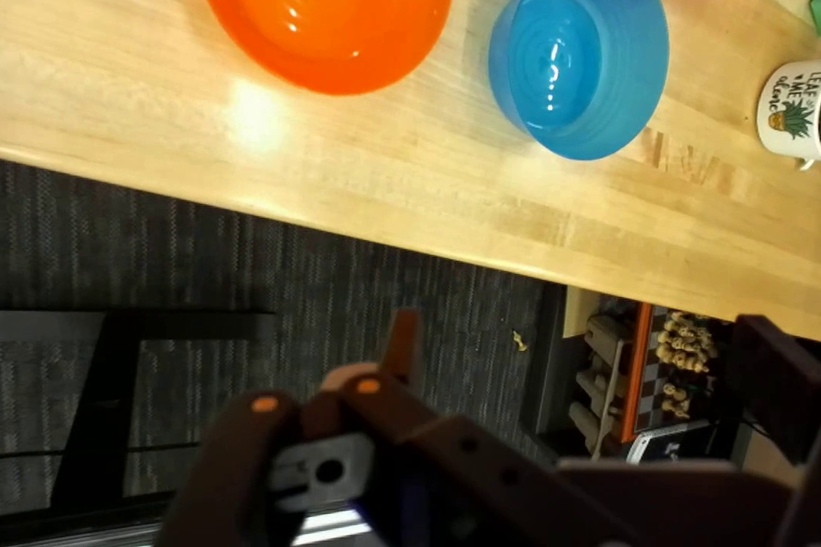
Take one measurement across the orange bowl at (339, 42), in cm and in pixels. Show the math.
Real size: about 10.3 cm
Edges: (237, 44), (434, 44)
Apparent size = 434 - 237 = 197 px
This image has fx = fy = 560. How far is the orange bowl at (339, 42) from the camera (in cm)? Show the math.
Depth = focal length * real size / apparent size = 560 * 10.3 / 197 = 29.3 cm
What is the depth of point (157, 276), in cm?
103.5
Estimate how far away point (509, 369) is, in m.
1.488
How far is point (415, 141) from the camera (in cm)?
34.4
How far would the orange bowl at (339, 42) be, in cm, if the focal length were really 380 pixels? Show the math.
Depth = focal length * real size / apparent size = 380 * 10.3 / 197 = 19.9 cm
